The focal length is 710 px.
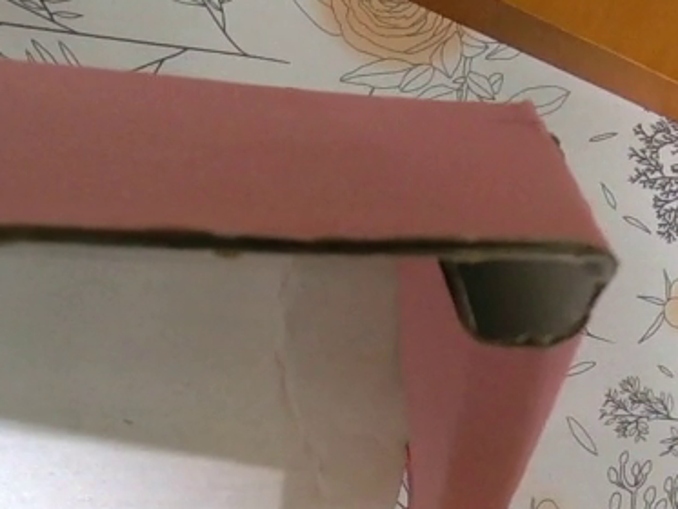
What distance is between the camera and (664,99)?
0.195 meters

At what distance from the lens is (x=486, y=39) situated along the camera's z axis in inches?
7.72

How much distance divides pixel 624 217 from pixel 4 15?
164mm

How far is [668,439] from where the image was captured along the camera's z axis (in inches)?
7.58

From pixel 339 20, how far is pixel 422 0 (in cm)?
2.3

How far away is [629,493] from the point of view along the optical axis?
7.42 inches

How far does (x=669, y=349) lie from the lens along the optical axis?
19.6 centimetres

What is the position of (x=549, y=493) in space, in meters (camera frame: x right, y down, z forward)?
(0.058, 0.065, 0.184)

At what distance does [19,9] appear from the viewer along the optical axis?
0.575 feet

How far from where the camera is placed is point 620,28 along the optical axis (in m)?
0.184

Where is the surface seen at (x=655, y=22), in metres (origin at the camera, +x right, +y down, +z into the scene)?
(0.085, -0.062, 0.187)

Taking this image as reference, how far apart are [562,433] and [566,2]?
0.114m

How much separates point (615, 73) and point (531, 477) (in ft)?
0.370

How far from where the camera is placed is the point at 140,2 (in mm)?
180

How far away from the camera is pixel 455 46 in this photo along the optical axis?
19.4 cm

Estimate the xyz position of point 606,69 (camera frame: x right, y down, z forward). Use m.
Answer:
(0.073, -0.050, 0.192)
